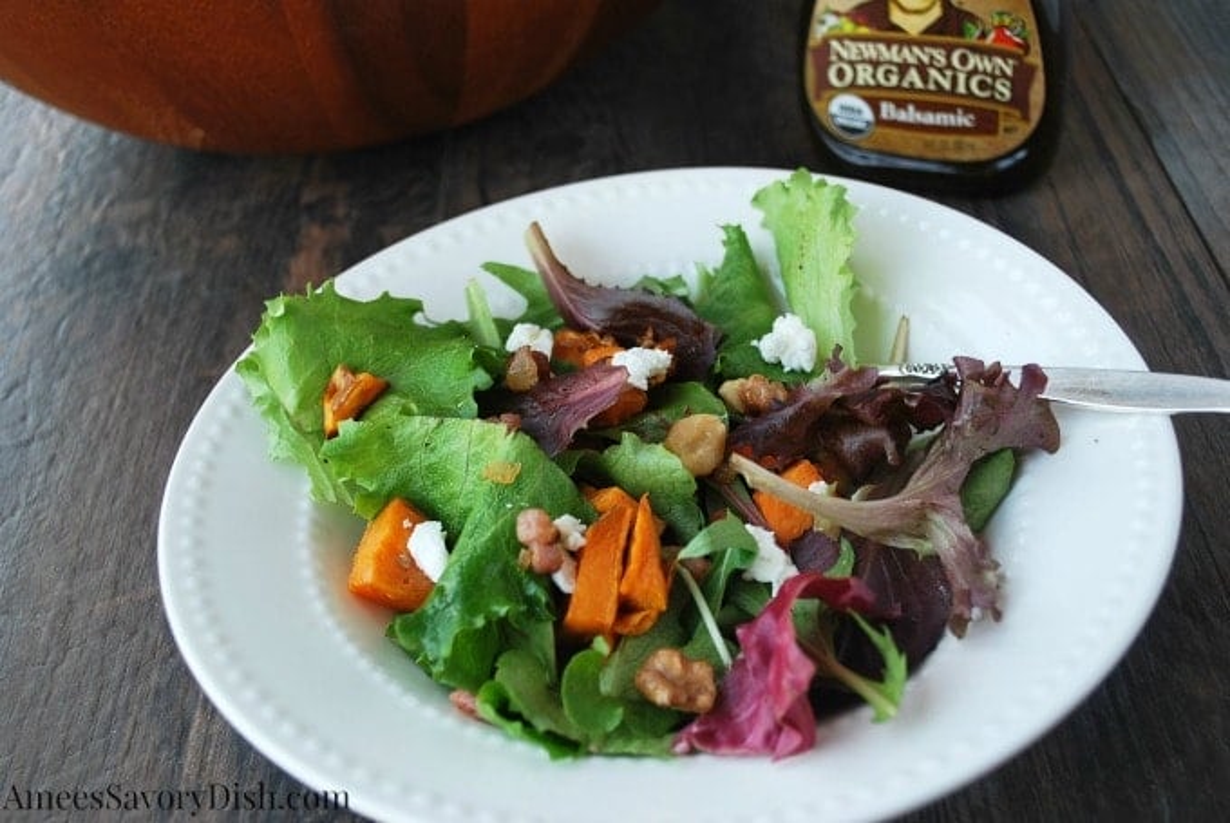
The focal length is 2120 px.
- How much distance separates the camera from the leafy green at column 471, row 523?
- Roughly 522 mm.
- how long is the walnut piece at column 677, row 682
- Approximately 19 mm.
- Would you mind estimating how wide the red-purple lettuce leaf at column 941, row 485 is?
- The red-purple lettuce leaf at column 941, row 485: about 56 mm.
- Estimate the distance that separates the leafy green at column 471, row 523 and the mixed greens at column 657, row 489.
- approx 48 mm
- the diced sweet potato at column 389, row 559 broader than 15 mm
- yes
